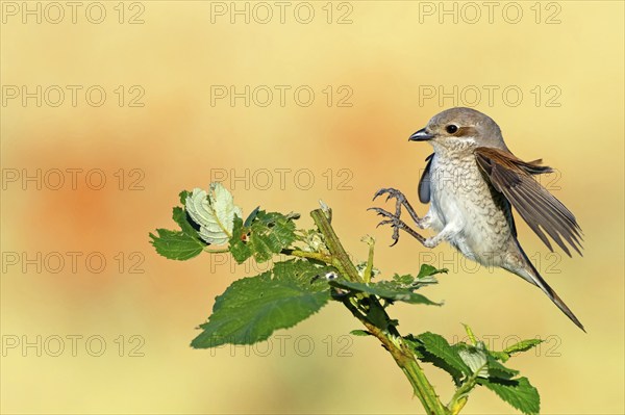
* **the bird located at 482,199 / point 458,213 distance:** 1.8cm
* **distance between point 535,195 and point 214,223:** 29.2cm
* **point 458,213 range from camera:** 73.2cm
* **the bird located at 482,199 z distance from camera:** 73.6cm
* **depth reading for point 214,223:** 42.2cm
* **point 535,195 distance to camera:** 66.8cm
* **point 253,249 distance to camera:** 41.8cm
